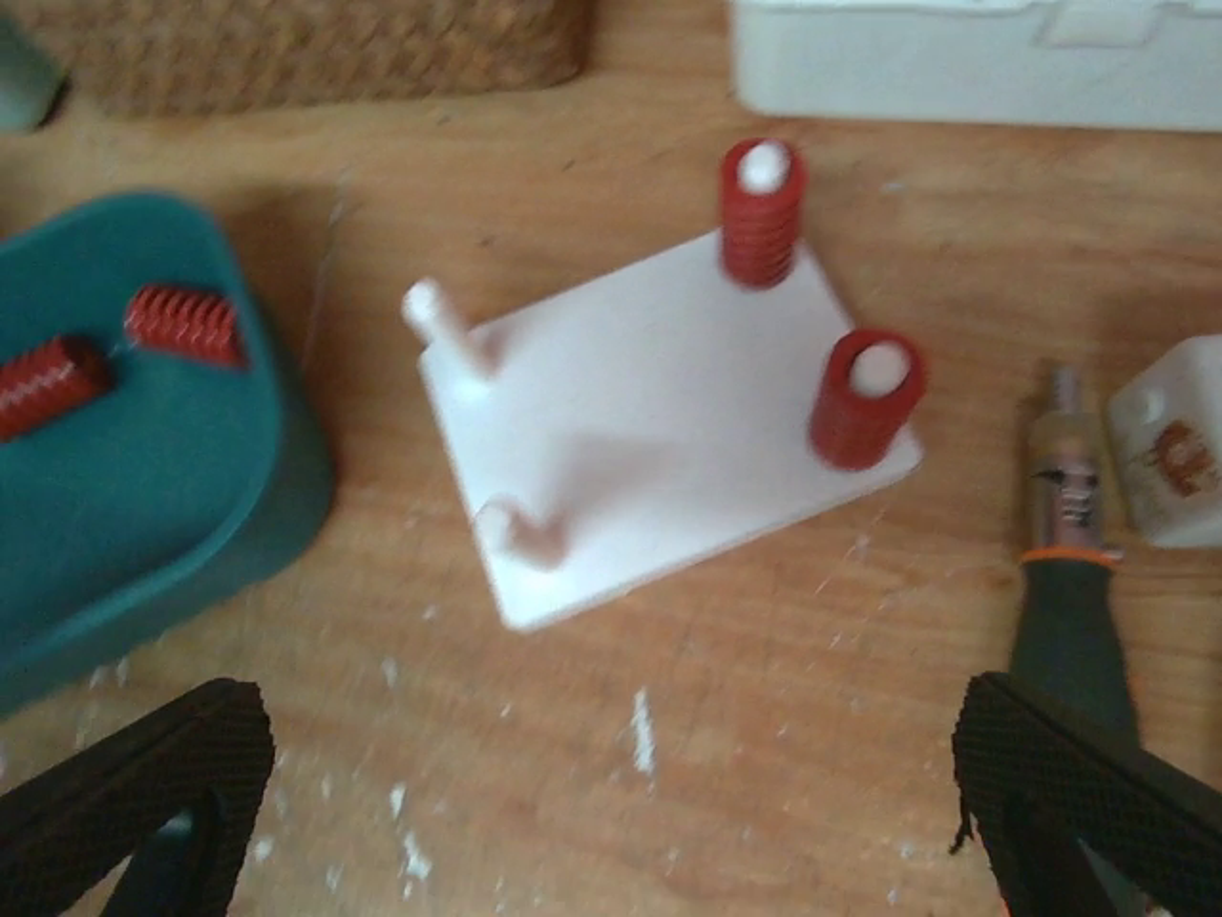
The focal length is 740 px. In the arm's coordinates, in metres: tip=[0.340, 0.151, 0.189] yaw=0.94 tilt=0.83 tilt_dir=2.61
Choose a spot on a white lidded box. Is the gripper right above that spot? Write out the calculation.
White lidded box: pixel (974, 58)
Spot straight below the gripper: (677, 724)
Gap right in the picture ~ 0.124 m
Gap up in the picture ~ 0.238 m
Picture right, in the arm's axes = (cos(yaw), sin(yaw)) = (cos(0.94), sin(0.94)) = (0.590, 0.808)
Picture up, in the arm's axes = (-sin(yaw), cos(yaw)) = (-0.808, 0.590)
Move = gap right * picture right + gap up * picture up = 0.124 * (0.590, 0.808) + 0.238 * (-0.808, 0.590) = (-0.119, 0.241) m
Target = tip + move = (0.340, 0.151) + (-0.119, 0.241) = (0.221, 0.392) m
Distance to move = sqrt((-0.119)**2 + 0.241**2) = 0.269 m
Lined up (within 0.02 m)? 0.269 >= 0.02, so no
